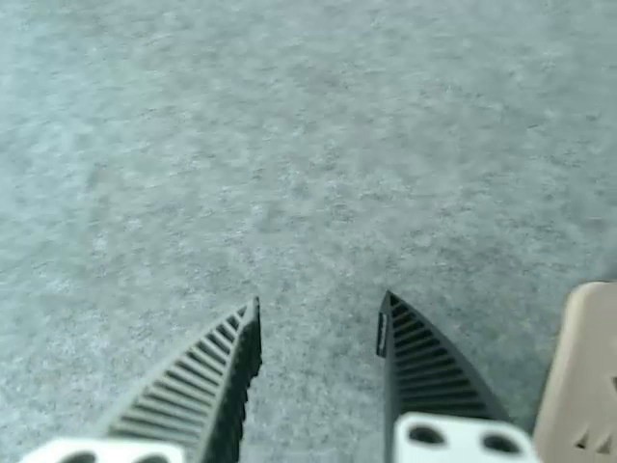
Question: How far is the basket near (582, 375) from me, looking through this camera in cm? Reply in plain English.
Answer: Along the camera's viewing axis, the basket near (582, 375) is 20.2 cm out.

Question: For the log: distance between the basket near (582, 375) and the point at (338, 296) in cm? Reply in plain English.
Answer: The basket near (582, 375) and the point at (338, 296) are 11.7 cm apart.

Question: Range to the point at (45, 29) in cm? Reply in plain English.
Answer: The point at (45, 29) sits 25.0 cm from the camera.

